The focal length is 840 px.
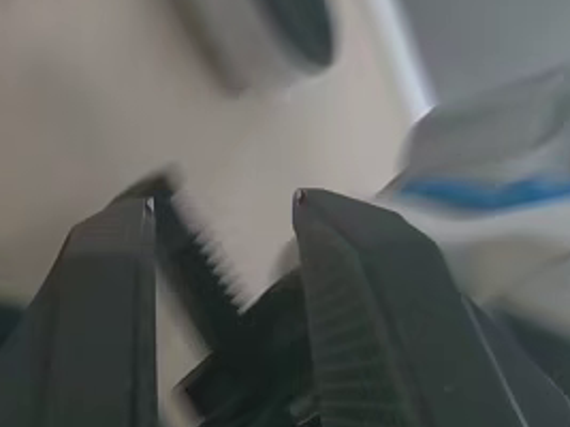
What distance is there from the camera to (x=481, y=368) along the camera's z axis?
0.069 m

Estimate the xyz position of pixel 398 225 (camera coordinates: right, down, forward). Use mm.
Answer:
(11, 1, 85)

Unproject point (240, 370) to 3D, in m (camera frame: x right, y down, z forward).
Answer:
(-0.008, 0.027, 0.147)

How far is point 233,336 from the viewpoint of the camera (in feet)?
0.504

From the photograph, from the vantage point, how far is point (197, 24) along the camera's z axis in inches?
10.42

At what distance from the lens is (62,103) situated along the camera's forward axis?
7.36 inches

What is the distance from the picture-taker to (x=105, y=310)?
0.230 ft

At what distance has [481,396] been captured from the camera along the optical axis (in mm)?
67

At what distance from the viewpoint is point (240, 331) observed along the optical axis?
0.504 feet

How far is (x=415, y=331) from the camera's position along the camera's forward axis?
7.1cm

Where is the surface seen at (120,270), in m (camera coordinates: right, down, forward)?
(-0.015, 0.005, 0.075)

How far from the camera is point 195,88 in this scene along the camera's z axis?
254 mm

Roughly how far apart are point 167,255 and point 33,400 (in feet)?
0.314
